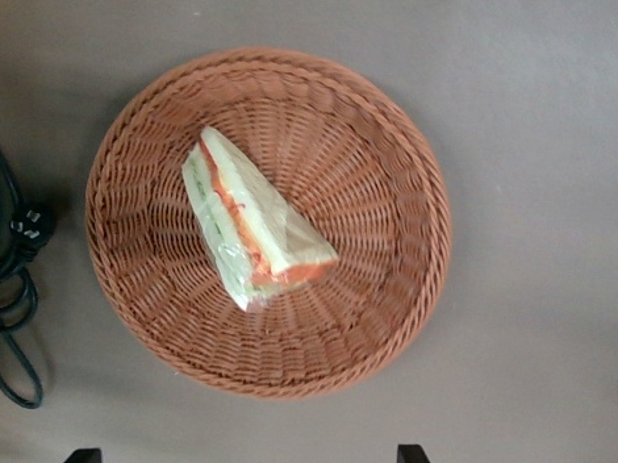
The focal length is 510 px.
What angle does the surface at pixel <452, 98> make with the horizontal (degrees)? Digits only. 0
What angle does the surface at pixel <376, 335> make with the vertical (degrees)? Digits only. 29
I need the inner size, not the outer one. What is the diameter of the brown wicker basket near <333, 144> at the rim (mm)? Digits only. 273
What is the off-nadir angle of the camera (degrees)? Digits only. 18
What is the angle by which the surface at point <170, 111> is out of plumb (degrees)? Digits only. 29
